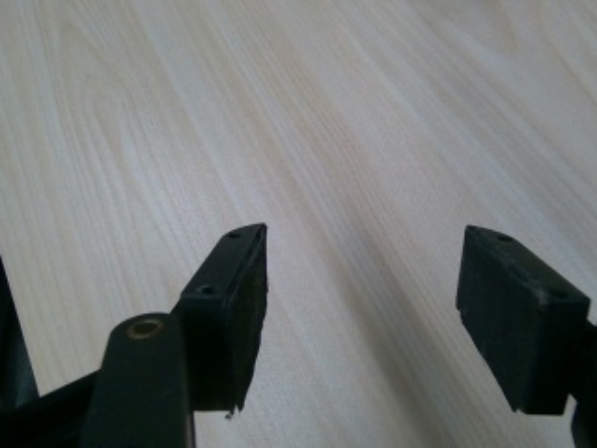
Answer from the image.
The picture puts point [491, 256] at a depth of 82 millimeters.
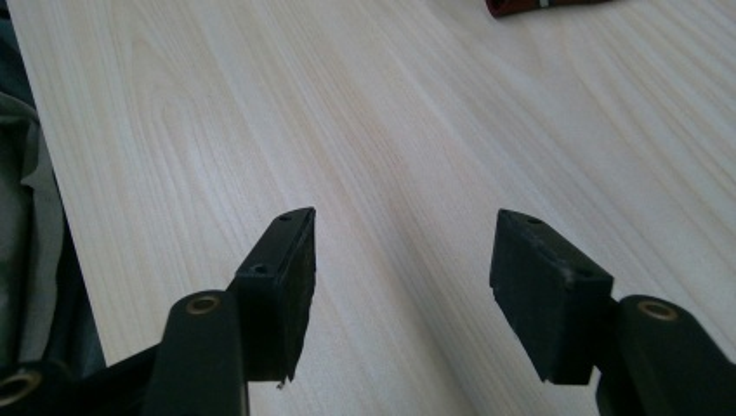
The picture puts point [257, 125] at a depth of 190 millimeters.
